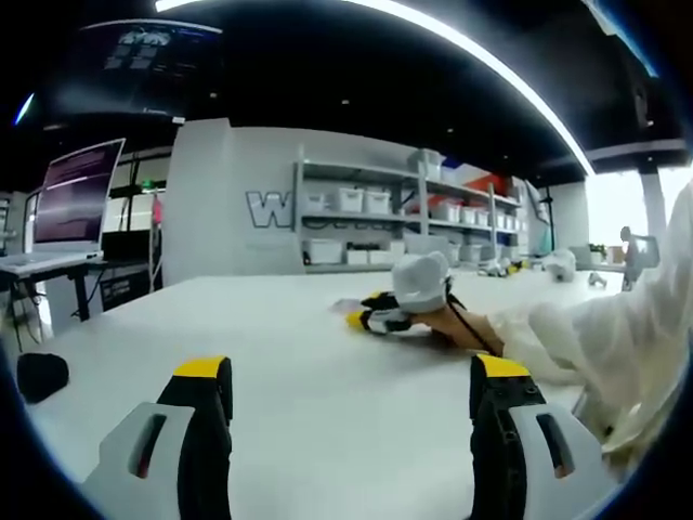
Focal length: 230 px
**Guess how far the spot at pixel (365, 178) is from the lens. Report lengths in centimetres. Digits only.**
280.2

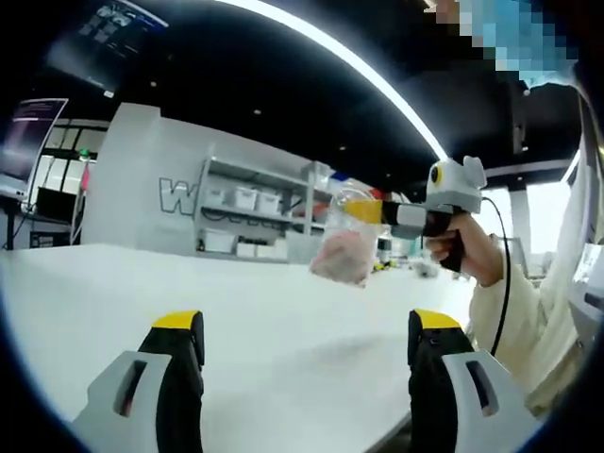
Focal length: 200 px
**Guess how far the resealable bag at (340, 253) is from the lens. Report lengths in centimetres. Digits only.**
23.6

